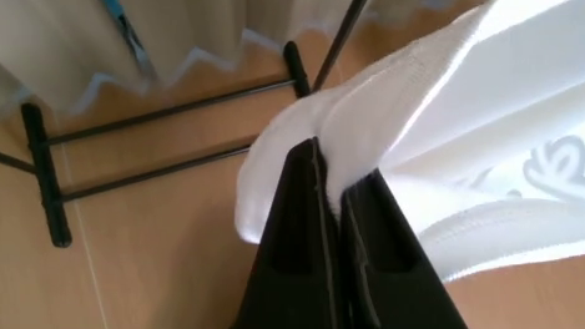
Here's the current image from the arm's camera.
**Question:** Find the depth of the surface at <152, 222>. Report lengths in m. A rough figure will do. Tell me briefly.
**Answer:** Close to 1.11m.

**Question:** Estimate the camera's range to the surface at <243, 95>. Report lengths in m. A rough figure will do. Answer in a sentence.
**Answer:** It's about 1.19m away.

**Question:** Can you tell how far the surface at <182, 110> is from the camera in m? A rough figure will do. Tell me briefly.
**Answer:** Maybe 1.16m.

